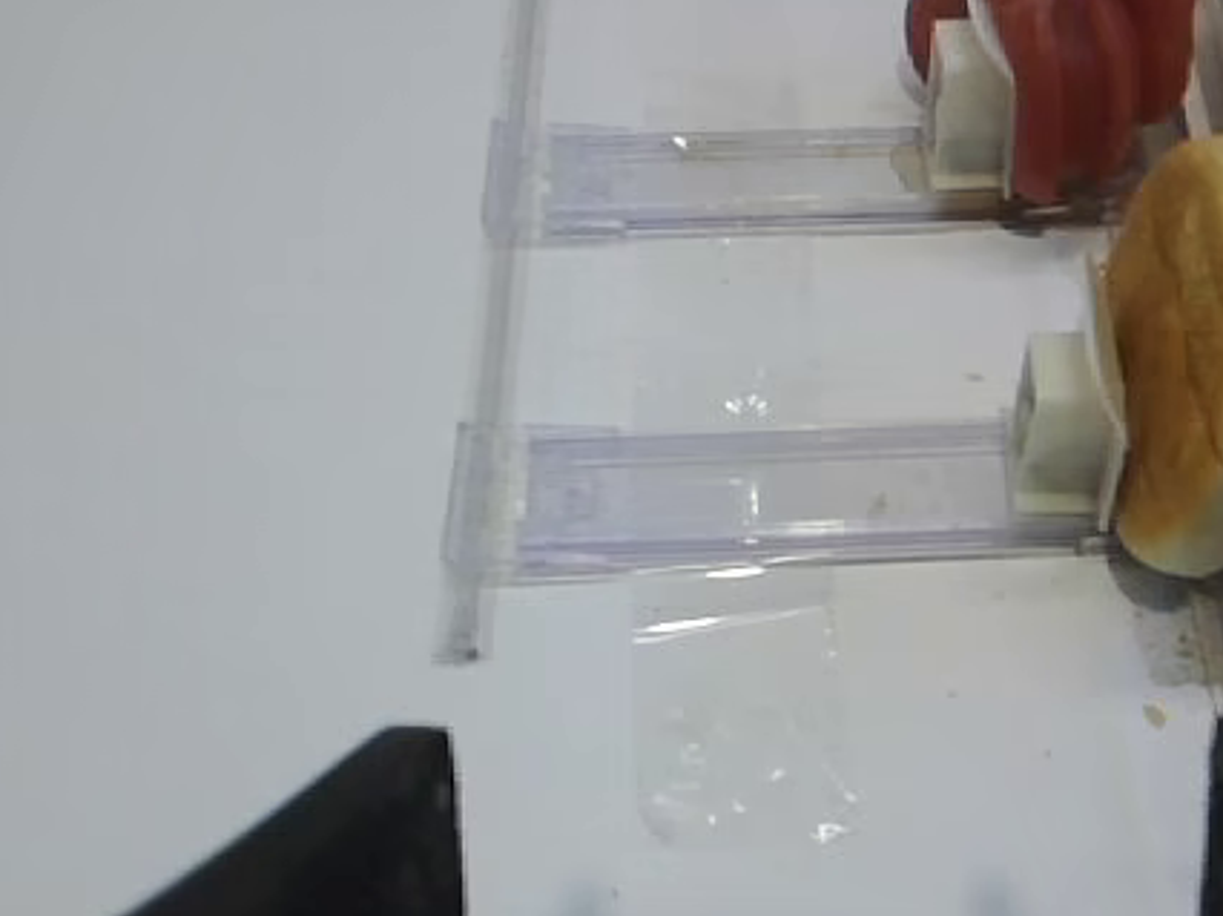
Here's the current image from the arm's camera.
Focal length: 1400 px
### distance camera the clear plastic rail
0.322 m

